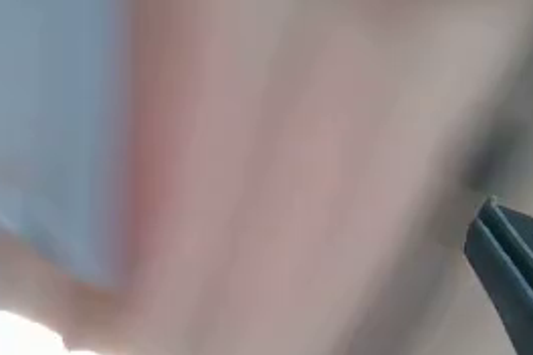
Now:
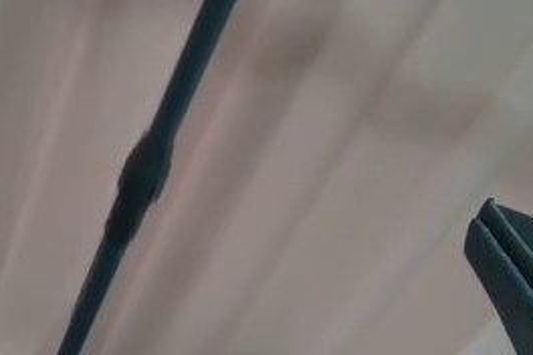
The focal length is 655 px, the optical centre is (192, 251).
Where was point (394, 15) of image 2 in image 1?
out of view
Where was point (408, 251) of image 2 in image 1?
out of view
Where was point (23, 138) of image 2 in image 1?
[283, 168]
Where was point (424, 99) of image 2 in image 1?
out of view
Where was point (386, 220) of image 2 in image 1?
out of view
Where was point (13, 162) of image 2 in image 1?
[268, 195]
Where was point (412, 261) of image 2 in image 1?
out of view
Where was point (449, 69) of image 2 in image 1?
out of view
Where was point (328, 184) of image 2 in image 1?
out of view
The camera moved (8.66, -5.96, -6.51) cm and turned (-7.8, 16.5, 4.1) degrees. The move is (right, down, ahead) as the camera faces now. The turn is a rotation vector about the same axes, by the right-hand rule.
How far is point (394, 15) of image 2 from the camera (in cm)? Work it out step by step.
Match in image 1: out of view, so can't triangulate
Estimated depth ~ 68.5 cm
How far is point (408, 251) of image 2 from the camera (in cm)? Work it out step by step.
Match in image 1: out of view, so can't triangulate
Estimated depth ~ 87.6 cm
